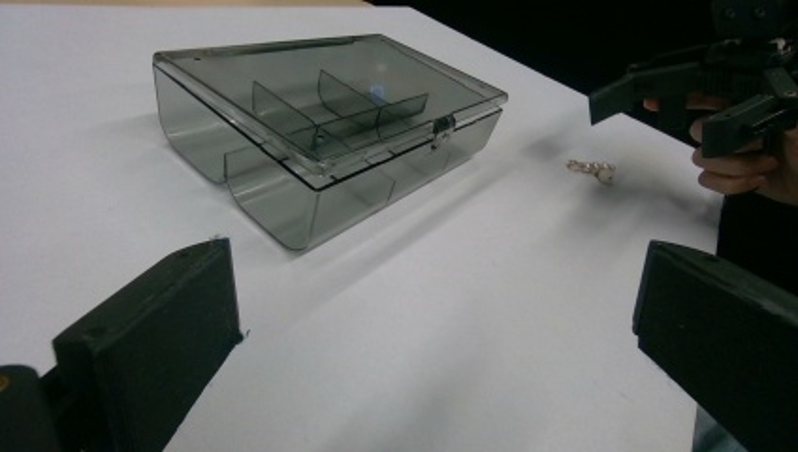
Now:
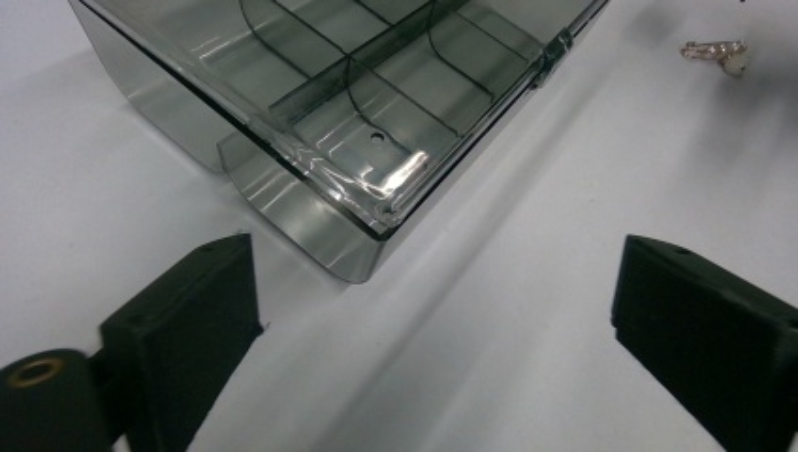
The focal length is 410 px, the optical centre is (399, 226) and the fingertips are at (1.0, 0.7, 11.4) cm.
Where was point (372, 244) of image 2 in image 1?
[311, 195]
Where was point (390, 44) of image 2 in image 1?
[349, 128]
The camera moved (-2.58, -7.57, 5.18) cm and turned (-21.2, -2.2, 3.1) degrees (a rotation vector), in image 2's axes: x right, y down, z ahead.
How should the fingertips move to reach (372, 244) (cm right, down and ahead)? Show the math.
In image 1: (311, 195)
Lens distortion: small
With the camera's turn undone = (311, 195) rotated by (21.2, 2.2, -3.1) degrees = (313, 36)
Shift in y = 36 − 244 = -208 px
Pixels from centre = 36 − 226 = -190 px
Depth = (focal length × move down − pixels from centre × move ahead) ÷ shift = (410 × (-7.57) − (-190) × 5.18) ÷ (-208) = (-3103.7 − (-984.2)) ÷ (-208) = -2119.5 ÷ (-208) = 10.2 cm
Right of the camera = (x − centre x) × depth ÷ focal length = (372 − 399) × 10.2 ÷ 410 = -0.7 cm
Down from the camera = (y − centre y) × depth ÷ focal length = (244 − 226) × 10.2 ÷ 410 = 0.4 cm
From the fingertips = (right, down, depth) − fingertips = (-0.7, 0.4, 10.2) − (1.0, 0.7, 11.4) = (-1.7, -0.3, -1.2) cm
Between the fingers? yes
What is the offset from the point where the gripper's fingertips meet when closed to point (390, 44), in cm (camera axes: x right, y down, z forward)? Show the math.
In image 1: (349, 128)
Lens distortion: small
With the camera's turn undone = (349, 128) rotated by (21.2, 2.2, -3.1) degrees = (347, -53)
Shift in y = -53 − 44 = -97 px
Pixels from centre = -53 − 226 = -279 px
Depth = (focal length × move down − pixels from centre × move ahead) ÷ shift = (410 × (-7.57) − (-279) × 5.18) ÷ (-97) = (-3103.7 − (-1445.22)) ÷ (-97) = -1658.48 ÷ (-97) = 17.1 cm
Right of the camera = (x − centre x) × depth ÷ focal length = (390 − 399) × 17.1 ÷ 410 = -0.4 cm
Down from the camera = (y − centre y) × depth ÷ focal length = (44 − 226) × 17.1 ÷ 410 = -7.6 cm
From the fingertips = (right, down, depth) − fingertips = (-0.4, -7.6, 17.1) − (1.0, 0.7, 11.4) = (-1.4, -8.3, 5.7) cm
Between the fingers? no
